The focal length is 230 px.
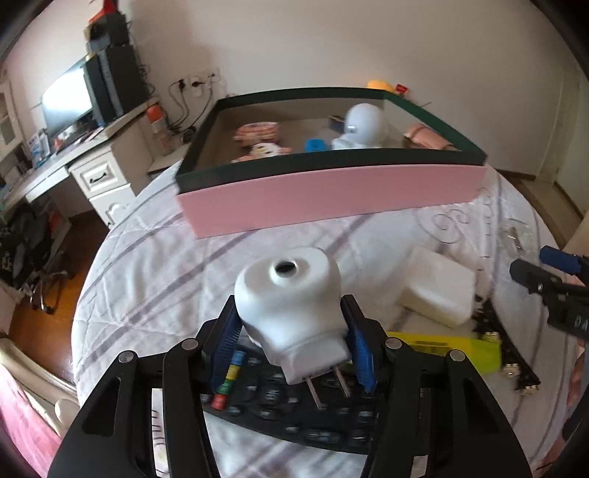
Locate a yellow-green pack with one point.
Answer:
(480, 354)

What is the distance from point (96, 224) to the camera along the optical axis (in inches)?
52.52

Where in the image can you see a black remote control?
(295,416)

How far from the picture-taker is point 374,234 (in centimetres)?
16.5

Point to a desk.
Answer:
[74,166]

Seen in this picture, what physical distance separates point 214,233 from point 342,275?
0.333 ft

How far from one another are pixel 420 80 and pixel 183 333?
1.583 m

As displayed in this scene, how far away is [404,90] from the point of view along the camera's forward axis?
97.2 cm

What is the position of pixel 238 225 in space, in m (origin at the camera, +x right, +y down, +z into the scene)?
(-0.039, -0.012, 0.170)

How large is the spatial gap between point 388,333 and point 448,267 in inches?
2.30

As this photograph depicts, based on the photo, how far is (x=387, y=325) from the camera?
0.390ft

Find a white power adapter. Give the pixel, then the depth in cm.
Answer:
[434,291], 10.9 cm

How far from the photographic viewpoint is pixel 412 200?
0.174 metres

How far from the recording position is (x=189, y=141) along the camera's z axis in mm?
981

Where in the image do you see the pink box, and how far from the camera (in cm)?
(331, 195), 16.1 cm

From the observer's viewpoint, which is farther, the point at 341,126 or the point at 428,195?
the point at 341,126

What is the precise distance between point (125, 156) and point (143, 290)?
2.911 feet

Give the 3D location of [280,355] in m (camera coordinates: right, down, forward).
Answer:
(-0.003, 0.044, 0.081)

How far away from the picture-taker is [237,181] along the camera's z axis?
0.473ft

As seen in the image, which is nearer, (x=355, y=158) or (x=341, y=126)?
(x=355, y=158)

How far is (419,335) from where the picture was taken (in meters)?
0.101
